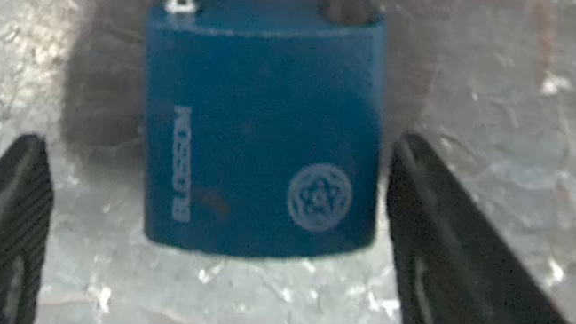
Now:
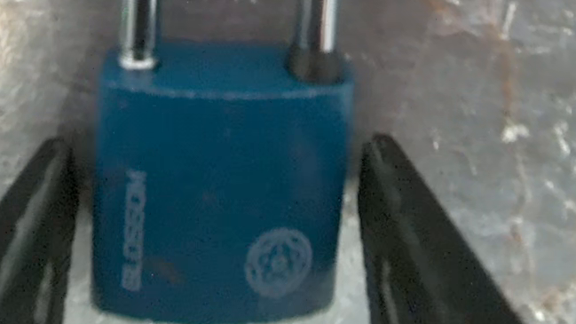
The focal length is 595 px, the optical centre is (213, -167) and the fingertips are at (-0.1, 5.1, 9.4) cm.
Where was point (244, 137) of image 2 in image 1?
[281, 74]
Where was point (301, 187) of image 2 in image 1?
[338, 124]
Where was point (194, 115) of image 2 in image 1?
[234, 53]
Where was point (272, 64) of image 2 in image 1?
[307, 9]
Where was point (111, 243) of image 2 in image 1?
[161, 177]
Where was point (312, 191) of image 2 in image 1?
[349, 129]
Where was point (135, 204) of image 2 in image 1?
[182, 138]
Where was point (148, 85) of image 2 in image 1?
[191, 25]
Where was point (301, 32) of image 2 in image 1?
out of view
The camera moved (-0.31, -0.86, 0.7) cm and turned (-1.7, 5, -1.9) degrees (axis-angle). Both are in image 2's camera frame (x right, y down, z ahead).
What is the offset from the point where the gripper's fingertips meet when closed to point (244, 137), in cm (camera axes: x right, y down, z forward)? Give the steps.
In image 1: (281, 74)
Lens distortion: small
Corrected for the turn = (281, 74) rotated by (1.7, -5, 1.9) degrees = (221, 54)
Shift in y = 54 - 137 = -83 px
Pixels from centre = 54 - (-167) = 221 px
Depth = (focal length * move down - pixels from centre * move ahead) / shift = (595 * (-0.86) - 221 * 0.7) / (-83) = (-511.7 - 154.7) / (-83) = -666.4 / (-83) = 8.0 cm
Right of the camera ~ 0.4 cm
Down from the camera ~ 3.9 cm
From the fingertips = (right, down, depth) - fingertips = (0.4, 3.9, 8.0) - (-0.1, 5.1, 9.4) = (0.5, -1.2, -1.4) cm
Between the fingers? maybe
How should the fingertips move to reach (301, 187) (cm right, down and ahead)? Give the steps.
In image 1: (338, 124)
Lens distortion: small
Corrected for the turn = (338, 124) rotated by (1.7, -5, 1.9) degrees = (274, 102)
Shift in y = 102 - 187 = -85 px
Pixels from centre = 102 - (-167) = 269 px
Depth = (focal length * move down - pixels from centre * move ahead) / shift = (595 * (-0.86) - 269 * 0.7) / (-85) = (-511.7 - 188.3) / (-85) = -700 / (-85) = 8.2 cm
Right of the camera ~ 1.2 cm
Down from the camera ~ 4.6 cm
From the fingertips = (right, down, depth) - fingertips = (1.2, 4.6, 8.2) - (-0.1, 5.1, 9.4) = (1.3, -0.5, -1.2) cm
Between the fingers? yes
